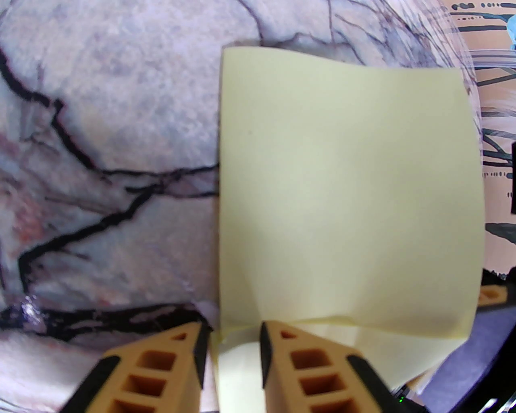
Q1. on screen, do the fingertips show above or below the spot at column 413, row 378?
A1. The fingertips appear above the spot at column 413, row 378 in the photo.

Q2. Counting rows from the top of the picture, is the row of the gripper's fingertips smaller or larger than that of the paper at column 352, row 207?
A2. The row number is larger for the gripper's fingertips.

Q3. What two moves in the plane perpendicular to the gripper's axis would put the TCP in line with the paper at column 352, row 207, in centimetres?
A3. Move 5.8 cm right and 2.9 cm up.

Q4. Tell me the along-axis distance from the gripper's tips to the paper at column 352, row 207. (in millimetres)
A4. 33 mm from the fingertips.

